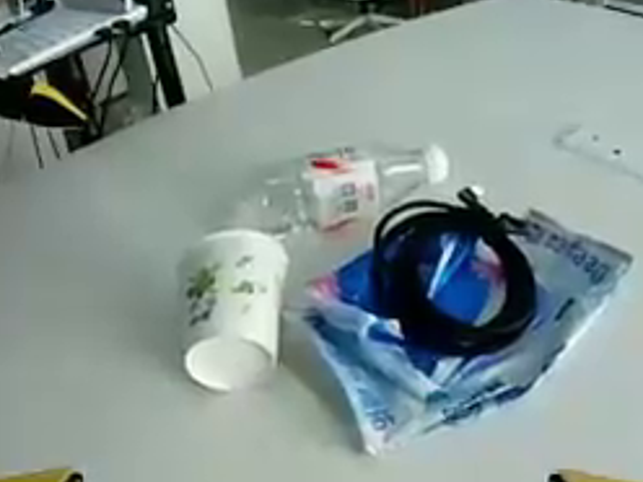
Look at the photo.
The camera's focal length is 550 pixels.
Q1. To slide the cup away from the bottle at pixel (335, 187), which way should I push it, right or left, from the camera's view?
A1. Left.

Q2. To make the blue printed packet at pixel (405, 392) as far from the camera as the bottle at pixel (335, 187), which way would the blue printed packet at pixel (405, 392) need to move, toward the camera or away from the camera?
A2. Away from the camera.

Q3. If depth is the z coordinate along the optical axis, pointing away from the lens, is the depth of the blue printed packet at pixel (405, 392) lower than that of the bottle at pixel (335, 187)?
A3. Yes.

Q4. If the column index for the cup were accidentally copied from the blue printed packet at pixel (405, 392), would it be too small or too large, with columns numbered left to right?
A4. Too large.

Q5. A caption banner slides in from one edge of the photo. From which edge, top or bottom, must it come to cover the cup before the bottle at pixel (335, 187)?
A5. Bottom.

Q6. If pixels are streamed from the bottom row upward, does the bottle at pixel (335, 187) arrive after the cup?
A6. Yes.

